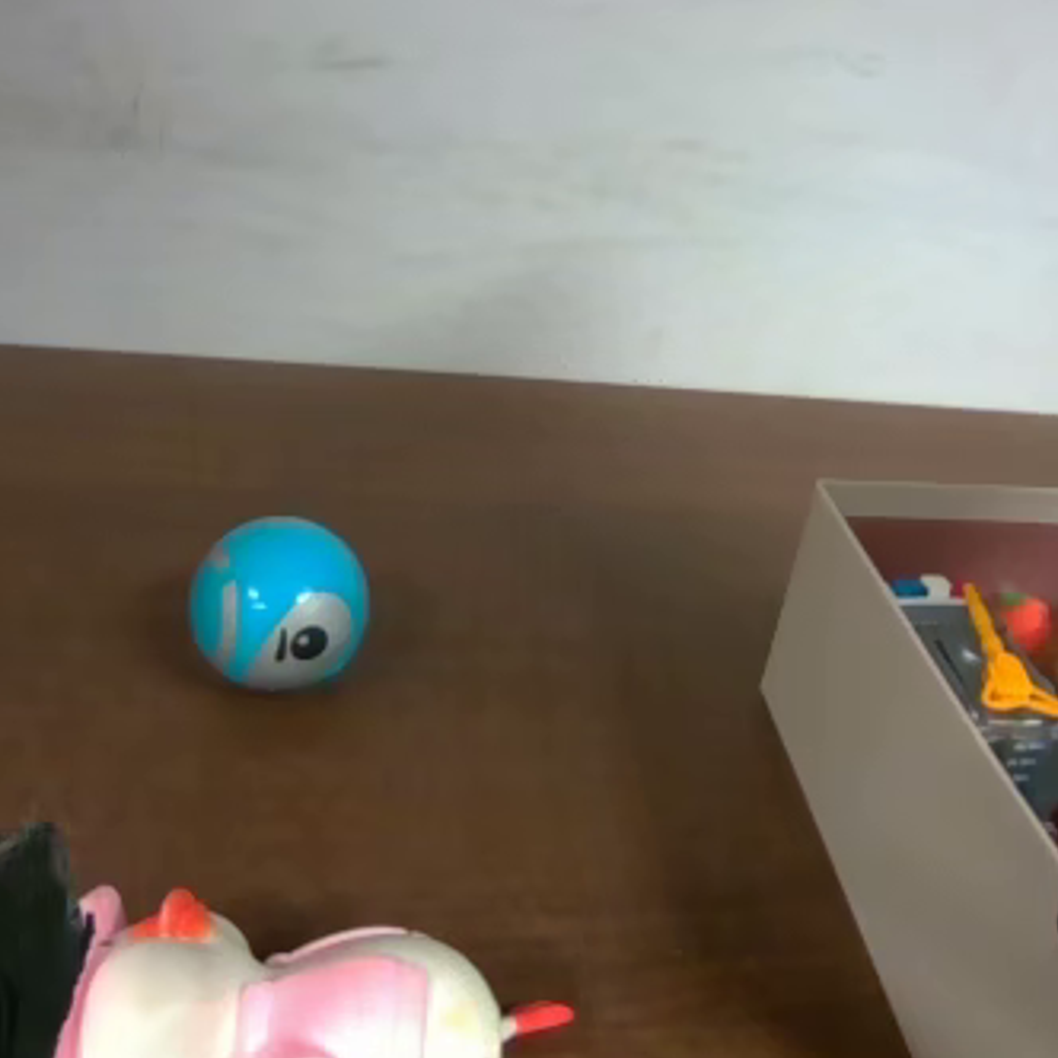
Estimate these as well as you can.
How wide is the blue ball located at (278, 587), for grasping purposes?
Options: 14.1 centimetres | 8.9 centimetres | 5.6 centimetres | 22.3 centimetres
5.6 centimetres
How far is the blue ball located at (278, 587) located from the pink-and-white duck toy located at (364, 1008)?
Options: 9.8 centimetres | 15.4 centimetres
15.4 centimetres
